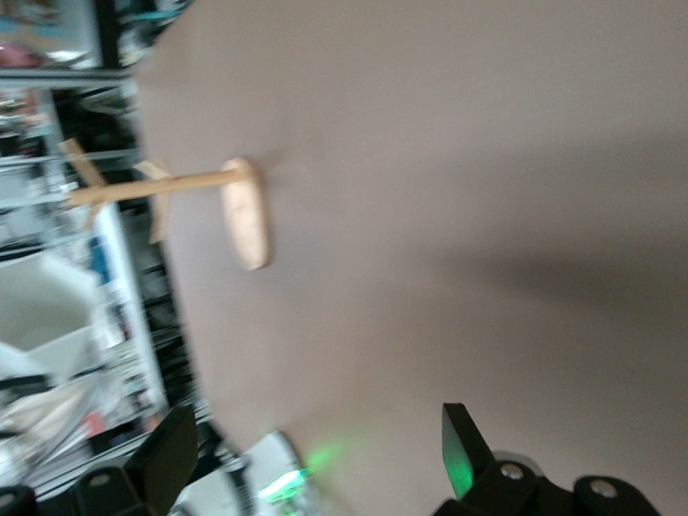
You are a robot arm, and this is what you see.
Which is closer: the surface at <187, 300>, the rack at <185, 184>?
The rack at <185, 184>
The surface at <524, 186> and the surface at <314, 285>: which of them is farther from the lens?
The surface at <314, 285>
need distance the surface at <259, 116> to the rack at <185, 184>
Roughly 174 mm
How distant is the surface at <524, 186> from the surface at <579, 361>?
Roughly 159 mm
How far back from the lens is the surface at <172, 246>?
Roughly 1362 mm
